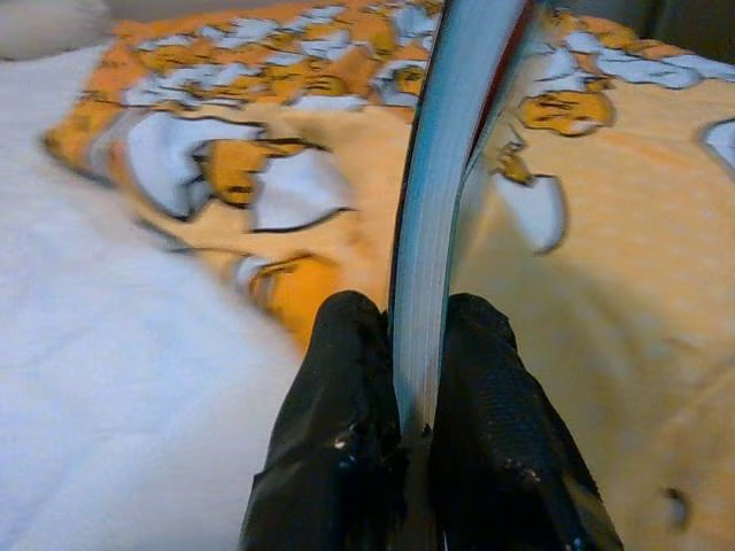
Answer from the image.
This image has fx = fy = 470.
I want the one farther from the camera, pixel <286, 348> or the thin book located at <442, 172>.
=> pixel <286, 348>
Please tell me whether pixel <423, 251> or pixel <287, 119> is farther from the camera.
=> pixel <287, 119>
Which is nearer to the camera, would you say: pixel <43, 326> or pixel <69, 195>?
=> pixel <43, 326>
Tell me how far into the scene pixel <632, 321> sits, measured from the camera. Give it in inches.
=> 12.3
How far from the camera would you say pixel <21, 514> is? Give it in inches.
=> 10.7
